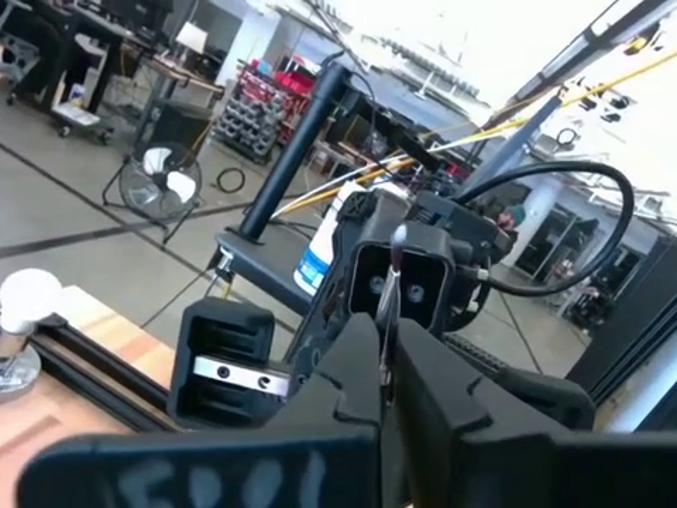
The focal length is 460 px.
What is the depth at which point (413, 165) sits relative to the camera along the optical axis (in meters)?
1.039

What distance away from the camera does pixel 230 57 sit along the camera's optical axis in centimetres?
496.8

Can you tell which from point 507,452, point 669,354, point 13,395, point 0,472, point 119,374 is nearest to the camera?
point 507,452

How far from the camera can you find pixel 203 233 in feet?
11.957

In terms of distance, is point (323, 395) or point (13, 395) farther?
point (13, 395)

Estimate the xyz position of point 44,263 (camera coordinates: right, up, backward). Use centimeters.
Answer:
(-147.0, -4.6, -229.6)

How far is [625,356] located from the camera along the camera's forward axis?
3.526m

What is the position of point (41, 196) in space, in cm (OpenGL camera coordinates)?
(-185.1, 35.6, -286.8)

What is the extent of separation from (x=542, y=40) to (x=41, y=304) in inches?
169.54

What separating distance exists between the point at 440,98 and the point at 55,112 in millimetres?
3548

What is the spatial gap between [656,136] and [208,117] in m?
4.242

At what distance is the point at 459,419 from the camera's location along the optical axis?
6.2cm

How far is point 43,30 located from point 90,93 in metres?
0.574

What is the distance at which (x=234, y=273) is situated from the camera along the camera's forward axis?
965 mm

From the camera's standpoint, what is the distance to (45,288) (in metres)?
0.509

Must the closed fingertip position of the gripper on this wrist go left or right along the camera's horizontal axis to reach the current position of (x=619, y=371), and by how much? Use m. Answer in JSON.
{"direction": "right", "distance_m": 2.227}

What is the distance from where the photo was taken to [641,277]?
3.782 meters

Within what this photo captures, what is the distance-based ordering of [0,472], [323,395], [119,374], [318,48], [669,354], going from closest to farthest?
[323,395] → [0,472] → [119,374] → [669,354] → [318,48]

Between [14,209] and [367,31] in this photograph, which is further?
[367,31]

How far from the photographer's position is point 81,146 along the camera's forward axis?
3.877m

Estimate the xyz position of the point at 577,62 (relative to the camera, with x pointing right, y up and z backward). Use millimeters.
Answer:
(1505, 1203, -2829)

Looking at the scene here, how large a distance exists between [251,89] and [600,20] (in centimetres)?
372.7

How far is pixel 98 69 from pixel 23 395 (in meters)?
4.394

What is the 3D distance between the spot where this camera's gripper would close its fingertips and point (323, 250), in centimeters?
74.7

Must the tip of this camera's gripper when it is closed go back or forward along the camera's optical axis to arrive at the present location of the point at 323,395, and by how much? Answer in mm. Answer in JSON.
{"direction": "back", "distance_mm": 42}

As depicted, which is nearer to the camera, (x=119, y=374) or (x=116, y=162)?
(x=119, y=374)

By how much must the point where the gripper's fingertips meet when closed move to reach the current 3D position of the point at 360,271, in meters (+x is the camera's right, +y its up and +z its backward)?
(-0.002, 0.012, -0.106)
